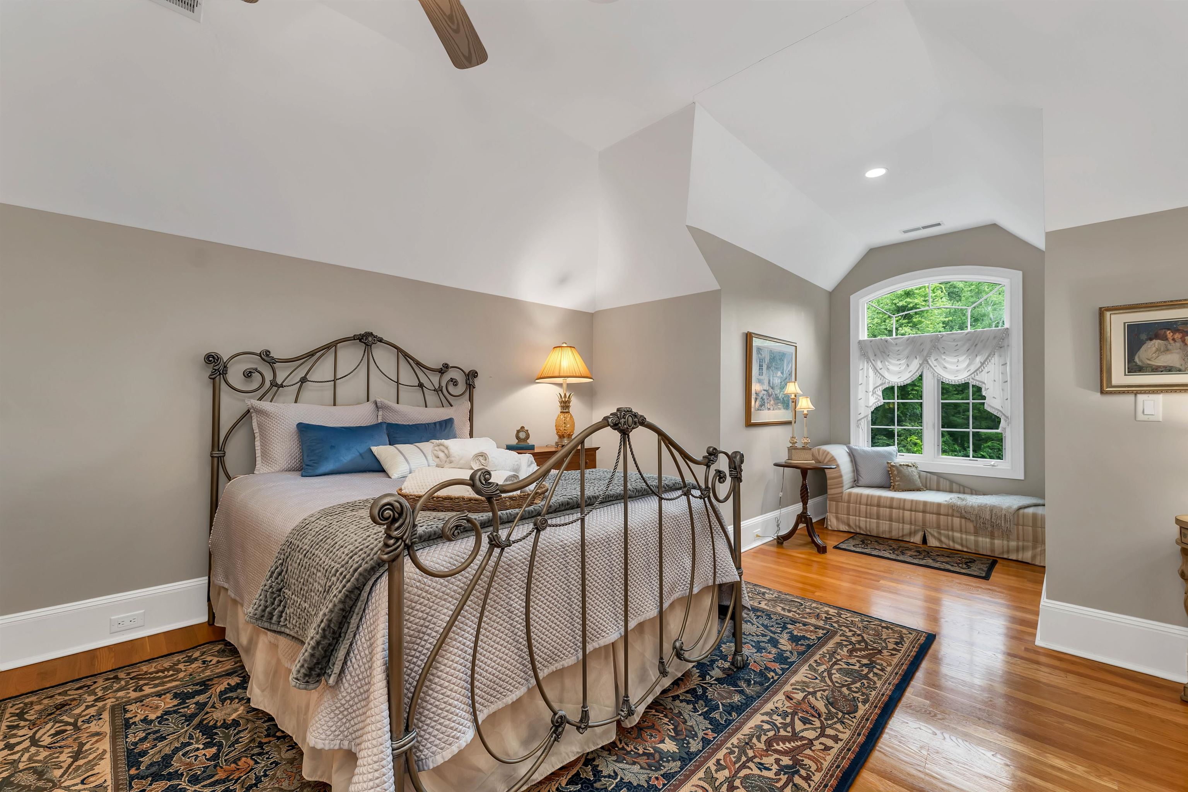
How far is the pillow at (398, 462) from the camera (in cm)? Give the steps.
Opposite edges: (370, 449), (432, 444)
True span: about 34.6 cm
Span in pixels = sqrt((432 - 370)^2 + (449 - 444)^2) = 62 px
Focal length: about 460 px
Distance = focal length * true span / span in pixels = 460 * 34.6 / 62 = 256.7 cm
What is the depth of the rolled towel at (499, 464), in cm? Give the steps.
Opposite edges: (473, 455), (537, 468)
True span: about 30.0 cm
Span in pixels = sqrt((537 - 473)^2 + (468 - 455)^2) = 65 px
Distance = focal length * true span / span in pixels = 460 * 30.0 / 65 = 212.3 cm
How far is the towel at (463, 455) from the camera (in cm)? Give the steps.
Opposite edges: (431, 450), (497, 447)
True span: about 30.8 cm
Span in pixels = sqrt((497 - 431)^2 + (450 - 447)^2) = 66 px
Distance = focal length * true span / span in pixels = 460 * 30.8 / 66 = 214.7 cm
